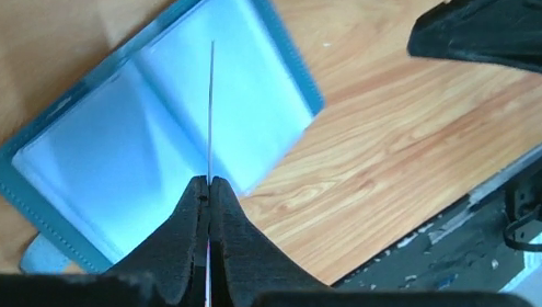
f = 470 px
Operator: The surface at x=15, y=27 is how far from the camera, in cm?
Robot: About 18.0 cm.
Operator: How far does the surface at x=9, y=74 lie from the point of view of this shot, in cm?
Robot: About 18.3 cm.
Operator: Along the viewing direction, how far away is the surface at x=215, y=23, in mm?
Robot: About 224 mm.
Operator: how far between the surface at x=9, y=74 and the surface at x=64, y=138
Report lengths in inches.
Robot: About 1.4 in.
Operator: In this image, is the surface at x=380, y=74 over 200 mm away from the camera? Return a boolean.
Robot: True
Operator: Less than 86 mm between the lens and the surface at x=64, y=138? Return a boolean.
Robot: False
